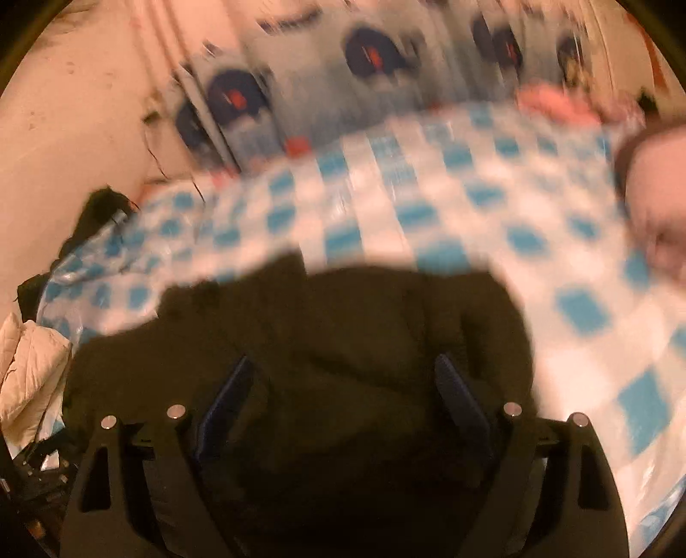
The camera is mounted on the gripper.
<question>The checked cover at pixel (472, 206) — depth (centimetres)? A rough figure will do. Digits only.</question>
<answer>33</answer>
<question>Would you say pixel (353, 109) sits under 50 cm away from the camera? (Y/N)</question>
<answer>N</answer>
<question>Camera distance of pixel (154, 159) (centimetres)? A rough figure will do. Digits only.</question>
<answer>78</answer>
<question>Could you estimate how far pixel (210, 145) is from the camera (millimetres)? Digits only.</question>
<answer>743</answer>
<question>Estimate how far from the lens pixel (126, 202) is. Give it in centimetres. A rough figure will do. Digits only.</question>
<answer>54</answer>
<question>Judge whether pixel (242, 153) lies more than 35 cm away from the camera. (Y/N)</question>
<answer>Y</answer>
